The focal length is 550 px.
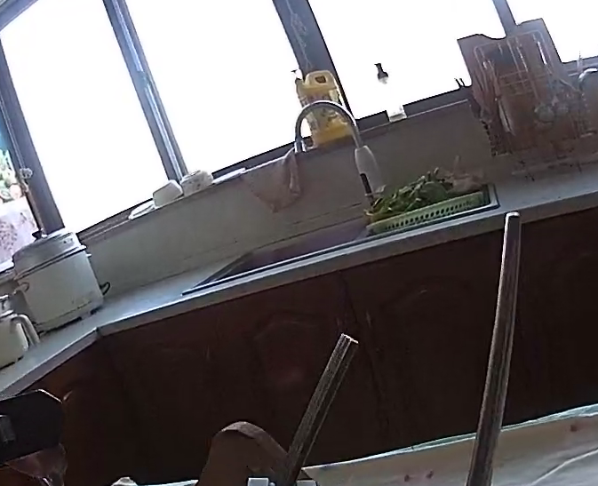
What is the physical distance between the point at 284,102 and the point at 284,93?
0.108ft

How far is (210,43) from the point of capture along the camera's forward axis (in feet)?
6.408

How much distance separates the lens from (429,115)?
5.106ft

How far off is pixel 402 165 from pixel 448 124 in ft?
0.603

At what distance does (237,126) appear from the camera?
78.47 inches

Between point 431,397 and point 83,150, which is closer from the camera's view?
point 431,397

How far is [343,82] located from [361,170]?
0.436 m

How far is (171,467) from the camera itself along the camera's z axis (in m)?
1.466

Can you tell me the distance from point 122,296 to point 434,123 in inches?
47.09

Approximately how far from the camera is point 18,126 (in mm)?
2199

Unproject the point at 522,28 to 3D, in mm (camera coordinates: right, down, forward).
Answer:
(610, -618, 1355)

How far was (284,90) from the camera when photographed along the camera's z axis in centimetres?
190.7

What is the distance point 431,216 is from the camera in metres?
1.206

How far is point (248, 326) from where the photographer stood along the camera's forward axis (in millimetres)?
1277

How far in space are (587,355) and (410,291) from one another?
417 millimetres

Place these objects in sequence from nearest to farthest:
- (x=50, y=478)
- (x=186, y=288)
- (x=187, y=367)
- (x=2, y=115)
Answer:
1. (x=50, y=478)
2. (x=187, y=367)
3. (x=186, y=288)
4. (x=2, y=115)

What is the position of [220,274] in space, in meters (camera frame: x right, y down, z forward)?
(-0.220, 0.086, 1.538)

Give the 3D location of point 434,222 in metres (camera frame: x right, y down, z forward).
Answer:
(0.291, -0.050, 1.156)

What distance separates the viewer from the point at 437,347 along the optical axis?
115.2 cm

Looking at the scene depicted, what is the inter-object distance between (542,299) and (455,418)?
1.132ft

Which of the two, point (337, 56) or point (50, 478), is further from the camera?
point (337, 56)

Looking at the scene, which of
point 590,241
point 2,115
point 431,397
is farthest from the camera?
point 2,115

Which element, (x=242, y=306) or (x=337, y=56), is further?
(x=337, y=56)
